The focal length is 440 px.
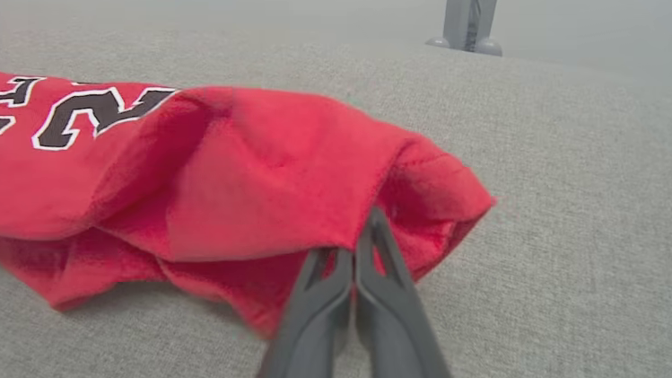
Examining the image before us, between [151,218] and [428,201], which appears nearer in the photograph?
[428,201]

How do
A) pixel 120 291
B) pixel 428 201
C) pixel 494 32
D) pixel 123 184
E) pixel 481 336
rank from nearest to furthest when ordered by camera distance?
pixel 428 201 < pixel 123 184 < pixel 481 336 < pixel 120 291 < pixel 494 32

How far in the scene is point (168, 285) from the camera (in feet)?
0.64

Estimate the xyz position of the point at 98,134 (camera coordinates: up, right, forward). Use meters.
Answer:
(0.025, -0.108, 0.201)

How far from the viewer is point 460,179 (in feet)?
0.38

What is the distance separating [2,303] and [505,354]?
21.3 centimetres

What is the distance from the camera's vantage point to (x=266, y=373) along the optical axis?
0.06 metres

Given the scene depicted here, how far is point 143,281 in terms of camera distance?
19.8 cm

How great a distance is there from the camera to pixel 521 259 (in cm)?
19.6

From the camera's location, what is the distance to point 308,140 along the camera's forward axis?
11.0 centimetres

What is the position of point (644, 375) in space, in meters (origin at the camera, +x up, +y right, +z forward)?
(-0.069, 0.114, 0.158)

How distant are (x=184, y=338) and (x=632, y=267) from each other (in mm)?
194

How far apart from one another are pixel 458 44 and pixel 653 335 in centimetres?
56.7

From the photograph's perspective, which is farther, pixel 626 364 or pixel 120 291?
pixel 120 291

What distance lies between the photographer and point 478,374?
161 millimetres

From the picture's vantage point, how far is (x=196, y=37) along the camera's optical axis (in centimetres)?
38.9

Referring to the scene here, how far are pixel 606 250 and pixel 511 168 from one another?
0.06 metres

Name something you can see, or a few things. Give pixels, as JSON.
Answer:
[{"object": "red cloth", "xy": [275, 172]}]
